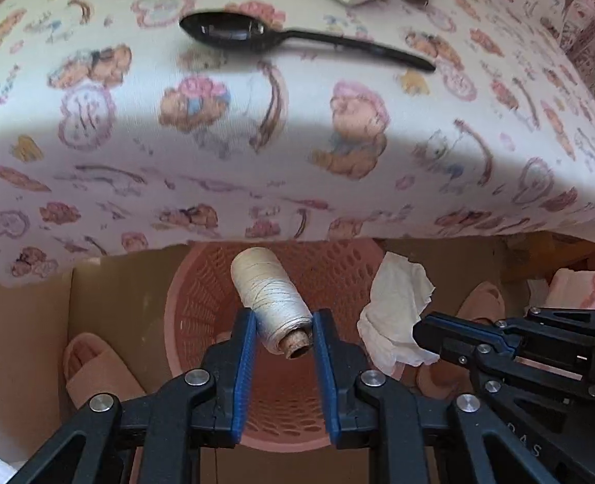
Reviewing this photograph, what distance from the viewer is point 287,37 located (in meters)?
0.107

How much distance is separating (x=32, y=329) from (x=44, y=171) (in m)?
0.341

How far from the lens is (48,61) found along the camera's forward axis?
0.289 ft

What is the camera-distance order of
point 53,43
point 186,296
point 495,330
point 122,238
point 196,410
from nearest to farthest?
point 196,410 → point 53,43 → point 495,330 → point 122,238 → point 186,296

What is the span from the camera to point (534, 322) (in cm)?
13.4

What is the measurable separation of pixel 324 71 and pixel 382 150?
0.127 feet

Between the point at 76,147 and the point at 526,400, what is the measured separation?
193 mm

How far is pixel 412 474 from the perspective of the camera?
0.154ft

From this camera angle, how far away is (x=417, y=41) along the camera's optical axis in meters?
0.136

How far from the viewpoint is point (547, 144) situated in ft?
0.454

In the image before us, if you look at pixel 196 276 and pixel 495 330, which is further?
pixel 196 276

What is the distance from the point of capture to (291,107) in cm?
10.1

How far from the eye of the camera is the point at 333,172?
0.120 m

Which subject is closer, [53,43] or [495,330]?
[53,43]

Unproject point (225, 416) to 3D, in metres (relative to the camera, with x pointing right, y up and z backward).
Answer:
(-0.017, -0.043, -0.068)

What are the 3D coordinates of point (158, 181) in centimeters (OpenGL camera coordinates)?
(-6.7, 2.9, -14.1)

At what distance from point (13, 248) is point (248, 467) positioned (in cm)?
44.3

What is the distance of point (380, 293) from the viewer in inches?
7.27

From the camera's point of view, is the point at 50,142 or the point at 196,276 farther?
the point at 196,276

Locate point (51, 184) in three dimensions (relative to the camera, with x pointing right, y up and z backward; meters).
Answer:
(-0.123, 0.029, -0.123)

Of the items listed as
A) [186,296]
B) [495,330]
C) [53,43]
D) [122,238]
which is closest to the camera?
[53,43]

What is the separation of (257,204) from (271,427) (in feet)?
0.774

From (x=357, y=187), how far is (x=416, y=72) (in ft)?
0.207
